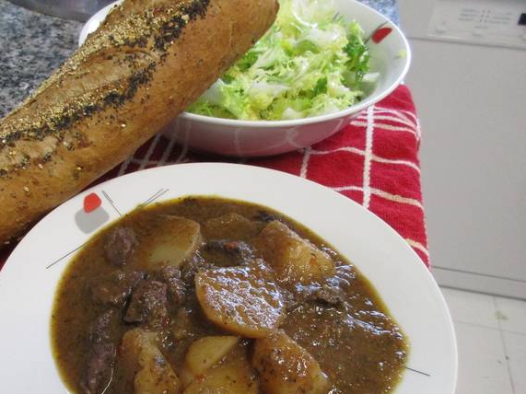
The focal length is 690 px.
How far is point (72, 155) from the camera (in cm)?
37.2
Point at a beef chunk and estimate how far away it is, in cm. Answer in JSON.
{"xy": [99, 356], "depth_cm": 32.1}
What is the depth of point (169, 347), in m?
0.331
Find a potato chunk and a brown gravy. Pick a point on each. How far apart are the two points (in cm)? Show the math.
Potato chunk: at (149, 383), depth ≈ 30.7 cm
Brown gravy: at (306, 321), depth ≈ 34.1 cm
Difference across the image ≈ 7.9 cm
Depth difference = 34.1 - 30.7 = 3.4 cm
Distance = √(difference across the image² + depth difference²) = √(7.9² + 3.4²) = 8.6 cm
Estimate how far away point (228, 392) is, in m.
0.307
